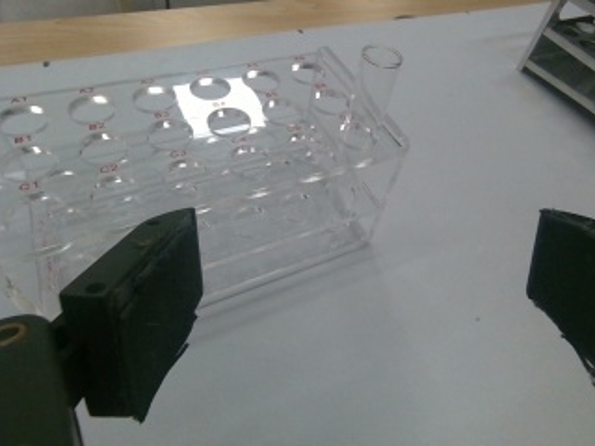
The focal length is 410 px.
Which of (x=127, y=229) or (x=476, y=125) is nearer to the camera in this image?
(x=127, y=229)

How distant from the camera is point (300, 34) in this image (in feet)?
1.162

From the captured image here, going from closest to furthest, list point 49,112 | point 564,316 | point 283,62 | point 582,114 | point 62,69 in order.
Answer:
1. point 564,316
2. point 49,112
3. point 283,62
4. point 62,69
5. point 582,114

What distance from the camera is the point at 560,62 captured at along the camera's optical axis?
1.091 feet

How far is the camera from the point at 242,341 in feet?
0.603

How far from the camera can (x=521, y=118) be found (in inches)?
12.27

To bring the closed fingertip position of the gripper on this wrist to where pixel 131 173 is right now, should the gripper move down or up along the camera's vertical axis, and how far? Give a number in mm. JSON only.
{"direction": "up", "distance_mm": 20}

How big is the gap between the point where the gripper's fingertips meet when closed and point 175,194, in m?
0.069

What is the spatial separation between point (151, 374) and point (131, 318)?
0.014m

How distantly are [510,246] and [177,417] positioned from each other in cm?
19.7

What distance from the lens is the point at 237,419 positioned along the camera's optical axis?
164mm

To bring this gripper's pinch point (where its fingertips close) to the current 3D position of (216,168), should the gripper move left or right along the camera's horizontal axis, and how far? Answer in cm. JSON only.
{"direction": "left", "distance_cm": 4.7}

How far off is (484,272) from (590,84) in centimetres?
21.7

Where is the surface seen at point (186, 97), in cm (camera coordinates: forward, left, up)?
(17.4, 4.7, 5.3)

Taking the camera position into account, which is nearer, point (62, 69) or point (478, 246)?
point (478, 246)

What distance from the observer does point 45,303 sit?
14.8 centimetres

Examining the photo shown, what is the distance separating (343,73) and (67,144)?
0.400 feet

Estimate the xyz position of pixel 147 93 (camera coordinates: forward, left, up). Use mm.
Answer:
(175, 63, 55)

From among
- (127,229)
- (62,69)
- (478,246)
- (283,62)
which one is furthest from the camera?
(62,69)

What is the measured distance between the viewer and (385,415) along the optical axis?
0.169 meters

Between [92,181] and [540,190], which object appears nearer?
[92,181]

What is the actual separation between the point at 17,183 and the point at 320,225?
4.67 inches

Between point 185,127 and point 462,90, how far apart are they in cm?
25.6

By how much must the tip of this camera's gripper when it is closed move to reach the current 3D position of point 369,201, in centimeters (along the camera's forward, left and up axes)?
(8.5, -1.8, 1.2)

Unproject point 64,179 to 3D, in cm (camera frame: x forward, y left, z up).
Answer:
(14.2, 7.9, 1.5)

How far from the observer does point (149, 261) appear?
76 millimetres

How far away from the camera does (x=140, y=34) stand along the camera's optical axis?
0.366 m
